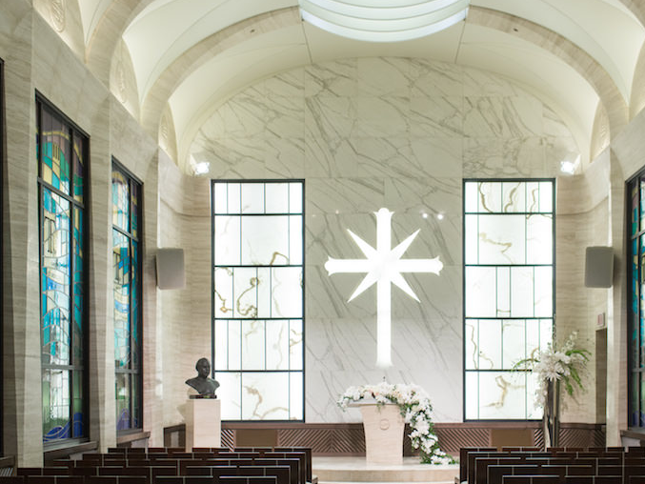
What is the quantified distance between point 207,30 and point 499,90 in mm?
5391

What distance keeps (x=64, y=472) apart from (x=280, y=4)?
9.25m

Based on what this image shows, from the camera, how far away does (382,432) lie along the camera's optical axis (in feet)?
42.6

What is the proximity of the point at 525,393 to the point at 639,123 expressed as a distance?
556cm

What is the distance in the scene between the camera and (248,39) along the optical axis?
15.6 metres

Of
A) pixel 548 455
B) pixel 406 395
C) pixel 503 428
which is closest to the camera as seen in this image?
pixel 548 455

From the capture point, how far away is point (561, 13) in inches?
546

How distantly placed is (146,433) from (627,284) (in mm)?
7475

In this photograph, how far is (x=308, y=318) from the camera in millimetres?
16528

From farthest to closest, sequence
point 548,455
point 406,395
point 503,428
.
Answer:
point 503,428 → point 406,395 → point 548,455

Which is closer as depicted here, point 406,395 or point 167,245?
point 406,395

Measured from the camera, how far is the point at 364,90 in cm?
1702

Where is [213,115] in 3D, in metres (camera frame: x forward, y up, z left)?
(17.26, 2.26, 1.94)

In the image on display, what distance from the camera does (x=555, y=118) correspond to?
16.8m

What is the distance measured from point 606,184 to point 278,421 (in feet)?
22.4

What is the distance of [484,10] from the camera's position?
1473 centimetres

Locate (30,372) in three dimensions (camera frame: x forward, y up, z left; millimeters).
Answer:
(9417, -1269, 2831)

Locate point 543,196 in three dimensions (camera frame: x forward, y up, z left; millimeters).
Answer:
(16622, 806, -3920)

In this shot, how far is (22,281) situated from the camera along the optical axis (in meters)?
9.37

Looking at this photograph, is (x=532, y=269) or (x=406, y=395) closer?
(x=406, y=395)

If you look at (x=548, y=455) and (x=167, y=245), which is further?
(x=167, y=245)

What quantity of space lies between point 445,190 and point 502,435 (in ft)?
16.5

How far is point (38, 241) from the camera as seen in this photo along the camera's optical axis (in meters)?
10.1
